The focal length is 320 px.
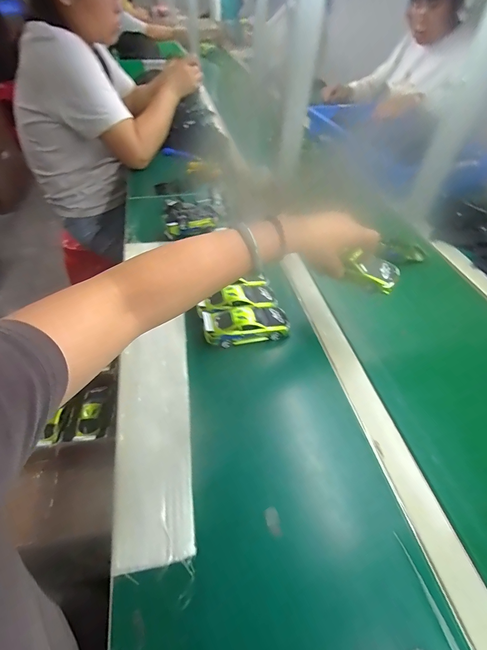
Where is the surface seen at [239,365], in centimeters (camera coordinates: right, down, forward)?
(-0.9, 8.2, 65.0)

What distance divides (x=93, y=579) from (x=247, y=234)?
466 millimetres

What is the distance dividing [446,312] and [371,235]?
0.310m

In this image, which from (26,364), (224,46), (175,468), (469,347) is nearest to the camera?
(26,364)

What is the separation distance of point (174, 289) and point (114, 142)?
2.380ft

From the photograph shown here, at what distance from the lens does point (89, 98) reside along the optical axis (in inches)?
30.24

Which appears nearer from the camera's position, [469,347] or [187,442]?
[187,442]

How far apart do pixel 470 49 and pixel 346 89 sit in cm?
45.7

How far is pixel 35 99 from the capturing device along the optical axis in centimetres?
81.4

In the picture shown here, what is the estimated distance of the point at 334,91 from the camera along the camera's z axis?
139.2cm

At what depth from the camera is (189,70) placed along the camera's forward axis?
0.859m

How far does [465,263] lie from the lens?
0.642 metres

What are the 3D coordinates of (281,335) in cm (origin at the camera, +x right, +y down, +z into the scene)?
(5.9, 1.7, 49.2)

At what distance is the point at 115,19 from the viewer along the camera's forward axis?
2.686ft

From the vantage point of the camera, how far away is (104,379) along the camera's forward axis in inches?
26.65

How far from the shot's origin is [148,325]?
0.336 metres

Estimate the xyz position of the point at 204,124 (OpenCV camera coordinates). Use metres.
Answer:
(-0.132, -0.683, 1.094)

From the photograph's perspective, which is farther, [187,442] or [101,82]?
[101,82]

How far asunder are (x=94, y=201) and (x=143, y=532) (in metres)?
0.950

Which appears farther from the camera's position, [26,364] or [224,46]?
[224,46]

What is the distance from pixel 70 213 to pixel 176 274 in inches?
34.17

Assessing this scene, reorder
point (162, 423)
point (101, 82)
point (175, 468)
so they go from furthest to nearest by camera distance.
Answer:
1. point (101, 82)
2. point (162, 423)
3. point (175, 468)

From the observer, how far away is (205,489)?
0.611 metres
